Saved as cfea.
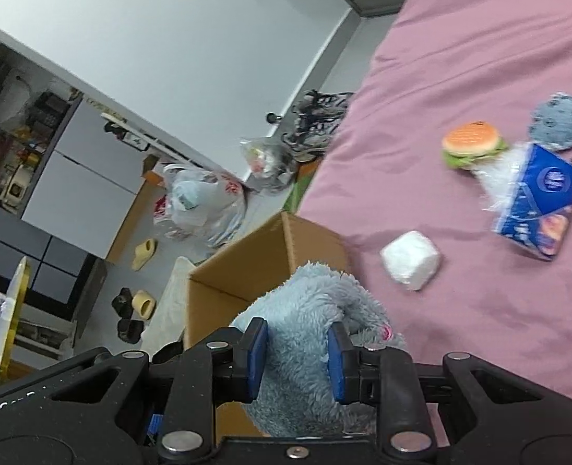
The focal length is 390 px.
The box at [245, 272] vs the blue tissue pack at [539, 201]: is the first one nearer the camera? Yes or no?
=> no
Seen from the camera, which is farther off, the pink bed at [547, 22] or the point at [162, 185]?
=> the point at [162, 185]
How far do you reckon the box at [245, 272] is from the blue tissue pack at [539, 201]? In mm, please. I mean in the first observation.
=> approximately 287 mm
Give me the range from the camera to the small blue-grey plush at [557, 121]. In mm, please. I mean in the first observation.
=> approximately 247 mm
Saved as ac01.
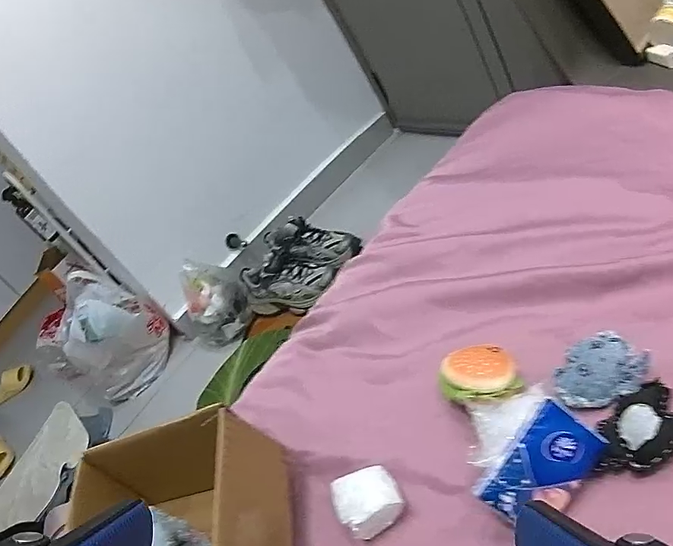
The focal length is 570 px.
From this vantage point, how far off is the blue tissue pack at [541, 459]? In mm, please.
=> approximately 284 mm
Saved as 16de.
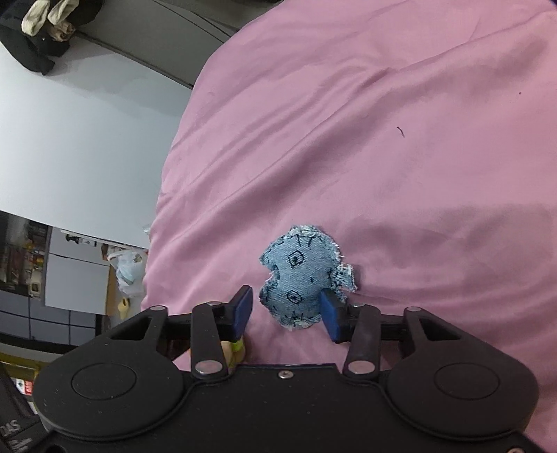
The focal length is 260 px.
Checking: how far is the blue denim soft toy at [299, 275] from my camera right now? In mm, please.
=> approximately 127 mm
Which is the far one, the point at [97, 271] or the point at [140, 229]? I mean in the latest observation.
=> the point at [97, 271]
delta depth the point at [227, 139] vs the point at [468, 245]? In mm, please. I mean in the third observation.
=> approximately 144 mm
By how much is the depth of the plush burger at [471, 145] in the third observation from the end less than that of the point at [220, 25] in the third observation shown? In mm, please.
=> 460 mm
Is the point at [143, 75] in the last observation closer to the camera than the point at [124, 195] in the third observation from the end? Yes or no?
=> yes
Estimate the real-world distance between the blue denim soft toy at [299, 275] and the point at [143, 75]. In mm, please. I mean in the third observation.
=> approximately 1395 mm
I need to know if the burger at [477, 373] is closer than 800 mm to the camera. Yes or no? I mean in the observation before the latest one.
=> yes
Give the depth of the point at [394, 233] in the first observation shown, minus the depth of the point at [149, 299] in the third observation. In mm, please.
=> 54 mm
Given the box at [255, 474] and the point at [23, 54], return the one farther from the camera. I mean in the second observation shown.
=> the point at [23, 54]
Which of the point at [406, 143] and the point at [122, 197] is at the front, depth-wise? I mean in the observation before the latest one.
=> the point at [122, 197]
